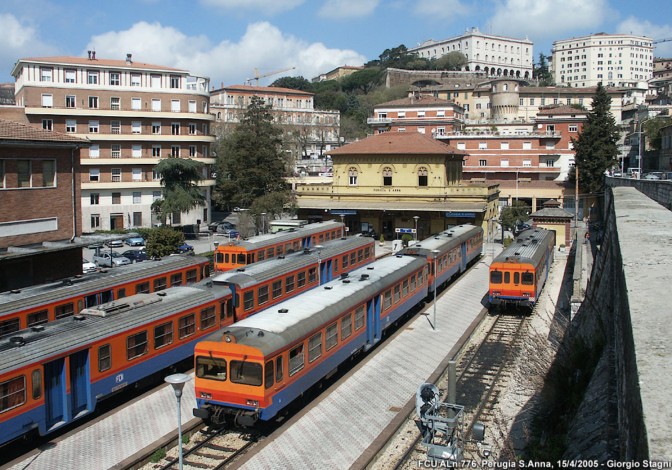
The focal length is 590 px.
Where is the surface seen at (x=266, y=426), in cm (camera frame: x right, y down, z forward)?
(-156, 431, 1331)

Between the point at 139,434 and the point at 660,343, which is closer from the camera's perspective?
the point at 660,343

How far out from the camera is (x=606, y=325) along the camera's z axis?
510 inches

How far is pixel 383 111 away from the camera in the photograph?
79312 millimetres

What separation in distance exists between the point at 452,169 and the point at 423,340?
31726 millimetres

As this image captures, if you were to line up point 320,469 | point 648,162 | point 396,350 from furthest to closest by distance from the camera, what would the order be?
point 648,162, point 396,350, point 320,469

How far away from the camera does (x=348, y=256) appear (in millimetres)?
28688

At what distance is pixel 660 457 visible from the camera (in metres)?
4.69

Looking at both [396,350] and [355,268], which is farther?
[355,268]

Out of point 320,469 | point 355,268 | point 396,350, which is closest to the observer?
point 320,469

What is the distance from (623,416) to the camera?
23.2 ft

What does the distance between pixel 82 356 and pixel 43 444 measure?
1.94 m

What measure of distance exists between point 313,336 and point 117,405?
5244mm

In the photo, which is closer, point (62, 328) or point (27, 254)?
point (62, 328)

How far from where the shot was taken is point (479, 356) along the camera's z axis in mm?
19250

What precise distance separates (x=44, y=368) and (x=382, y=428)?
730cm

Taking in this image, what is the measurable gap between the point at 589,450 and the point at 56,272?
20126 millimetres

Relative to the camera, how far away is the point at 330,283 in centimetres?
1809

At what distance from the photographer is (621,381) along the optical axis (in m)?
8.23

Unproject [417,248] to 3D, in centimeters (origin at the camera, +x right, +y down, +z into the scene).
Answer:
(353, 60, 2566)

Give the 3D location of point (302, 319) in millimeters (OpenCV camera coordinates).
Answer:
(-781, 1997, 13922)

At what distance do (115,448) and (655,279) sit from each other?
426 inches

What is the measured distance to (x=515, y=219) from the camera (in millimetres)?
48125
